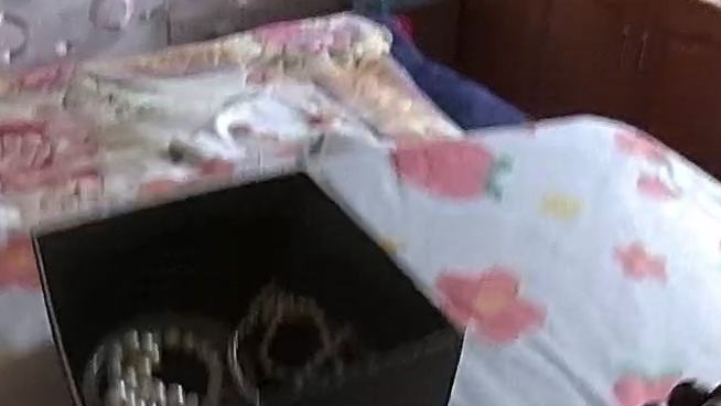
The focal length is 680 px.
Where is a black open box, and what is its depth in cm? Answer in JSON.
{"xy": [283, 404], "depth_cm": 20.1}
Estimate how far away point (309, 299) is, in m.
0.32
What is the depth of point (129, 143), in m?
1.03
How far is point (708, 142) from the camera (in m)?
1.29
